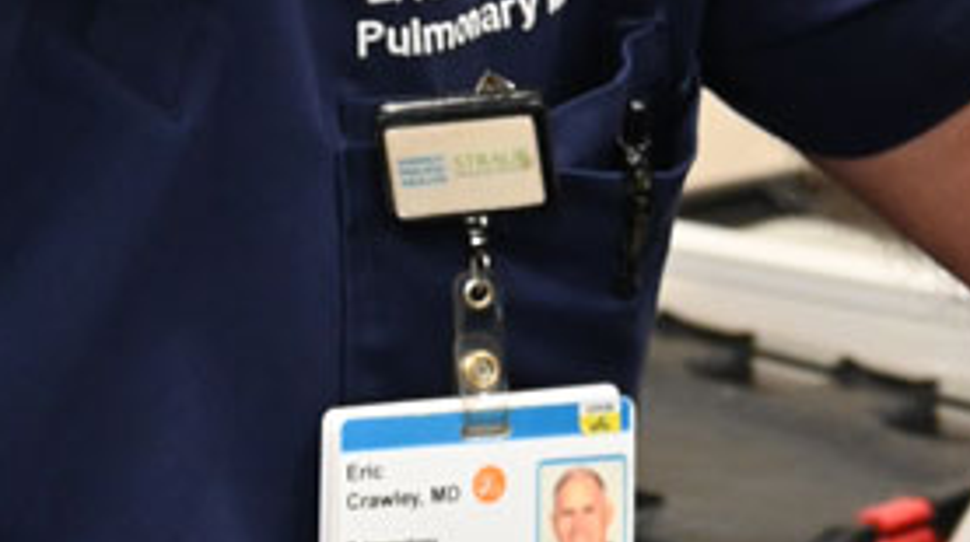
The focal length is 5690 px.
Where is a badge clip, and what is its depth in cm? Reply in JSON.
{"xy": [477, 333], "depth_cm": 169.2}
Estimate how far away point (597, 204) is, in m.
1.730
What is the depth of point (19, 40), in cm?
161.5
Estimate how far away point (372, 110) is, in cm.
167.9
